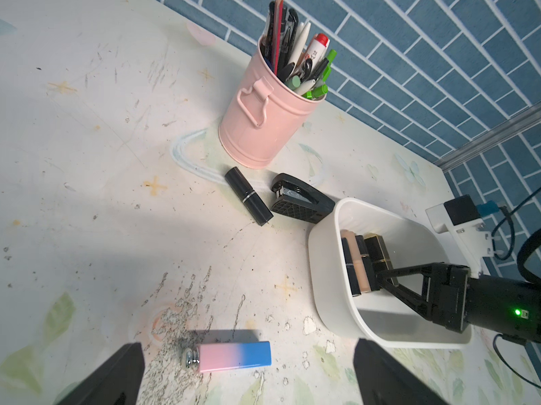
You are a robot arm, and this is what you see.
Operator: How long would a straight line from the spot at 45,238 to the spot at 398,173 be in cm?
Robot: Somewhere around 67.1 cm.
Operator: Depth to the spot at 25,33, please. [cm]
Robot: The camera is 23.2 cm from the spot at 25,33.
Operator: In this image, which is closer: the spot at 239,297 or the spot at 398,173?
Robot: The spot at 239,297.
Operator: What is the distance between the camera and the spot at 24,331 in cm?
Robot: I'd estimate 13.5 cm.
